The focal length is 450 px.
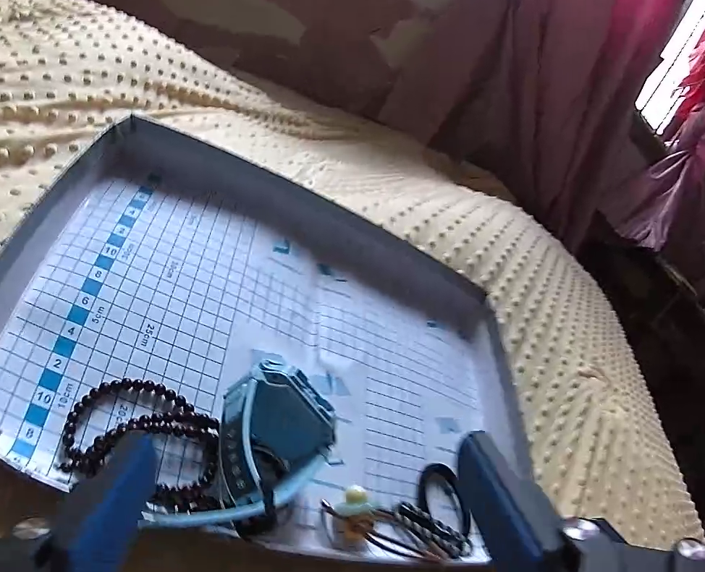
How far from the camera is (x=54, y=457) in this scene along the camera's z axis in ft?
0.478

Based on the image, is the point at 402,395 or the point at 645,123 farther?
the point at 645,123

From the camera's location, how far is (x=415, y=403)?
30.2cm

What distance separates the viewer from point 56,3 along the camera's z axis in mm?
361

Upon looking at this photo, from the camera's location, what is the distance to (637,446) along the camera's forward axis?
384mm

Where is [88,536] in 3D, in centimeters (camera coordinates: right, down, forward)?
(-4.9, 4.7, 6.3)

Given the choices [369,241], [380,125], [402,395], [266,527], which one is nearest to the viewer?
[266,527]

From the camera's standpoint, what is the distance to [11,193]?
219 mm

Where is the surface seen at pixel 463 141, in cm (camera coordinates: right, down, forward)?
(27.9, -35.8, 103.7)

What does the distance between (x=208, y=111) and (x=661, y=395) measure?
1.535 meters

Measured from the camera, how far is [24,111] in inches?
10.11

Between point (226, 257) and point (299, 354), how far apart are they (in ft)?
0.256

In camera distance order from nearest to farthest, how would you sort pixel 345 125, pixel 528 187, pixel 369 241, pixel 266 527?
1. pixel 266 527
2. pixel 369 241
3. pixel 345 125
4. pixel 528 187

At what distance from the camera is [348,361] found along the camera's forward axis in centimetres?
29.0

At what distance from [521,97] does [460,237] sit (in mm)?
714

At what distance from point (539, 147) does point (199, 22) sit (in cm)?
86.2

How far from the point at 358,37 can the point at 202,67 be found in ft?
1.801

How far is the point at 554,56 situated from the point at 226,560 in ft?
3.713

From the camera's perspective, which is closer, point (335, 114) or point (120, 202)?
point (120, 202)

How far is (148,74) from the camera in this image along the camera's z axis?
15.90 inches

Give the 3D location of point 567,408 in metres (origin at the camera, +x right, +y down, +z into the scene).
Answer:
(0.216, 0.116, 0.393)

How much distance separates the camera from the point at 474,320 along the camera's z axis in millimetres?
402
